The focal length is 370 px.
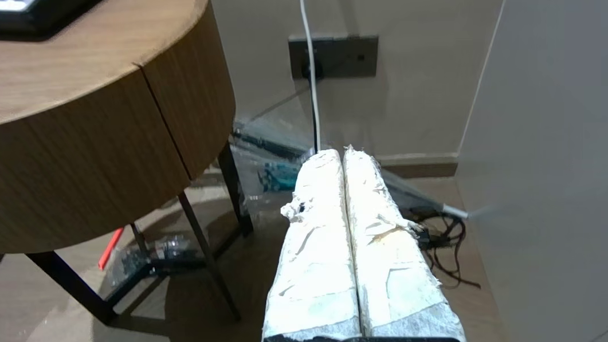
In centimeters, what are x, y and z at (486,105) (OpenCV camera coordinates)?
(36.6, -13.2, 73.6)

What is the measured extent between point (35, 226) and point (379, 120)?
68.1 cm

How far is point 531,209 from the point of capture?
59.1 centimetres

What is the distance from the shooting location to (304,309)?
7.0 cm

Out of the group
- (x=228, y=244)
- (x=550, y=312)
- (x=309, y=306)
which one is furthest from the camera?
(x=228, y=244)

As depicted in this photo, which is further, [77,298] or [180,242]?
[180,242]

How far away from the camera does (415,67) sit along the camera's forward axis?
0.75 meters

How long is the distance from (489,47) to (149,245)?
2.789 ft

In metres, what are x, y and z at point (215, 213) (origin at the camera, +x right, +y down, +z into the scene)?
(-0.223, 0.107, 0.923)

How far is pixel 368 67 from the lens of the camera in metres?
0.75

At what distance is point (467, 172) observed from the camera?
855 mm

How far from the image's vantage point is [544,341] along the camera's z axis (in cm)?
56.6

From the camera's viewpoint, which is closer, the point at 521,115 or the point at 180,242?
the point at 521,115

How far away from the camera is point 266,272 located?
2.646 ft

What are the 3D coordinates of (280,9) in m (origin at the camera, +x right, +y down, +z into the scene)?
(-0.042, -0.290, 0.673)

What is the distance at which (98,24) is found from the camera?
0.37m

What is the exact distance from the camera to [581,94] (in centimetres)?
45.9

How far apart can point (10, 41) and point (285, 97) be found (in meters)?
0.51

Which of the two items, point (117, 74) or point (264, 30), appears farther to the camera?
point (264, 30)

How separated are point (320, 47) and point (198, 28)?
38.6cm

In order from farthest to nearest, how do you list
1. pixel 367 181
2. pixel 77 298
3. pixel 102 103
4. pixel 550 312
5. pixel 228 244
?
pixel 228 244
pixel 77 298
pixel 550 312
pixel 102 103
pixel 367 181

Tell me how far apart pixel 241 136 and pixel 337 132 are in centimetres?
22.8

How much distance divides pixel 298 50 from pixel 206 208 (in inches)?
18.13
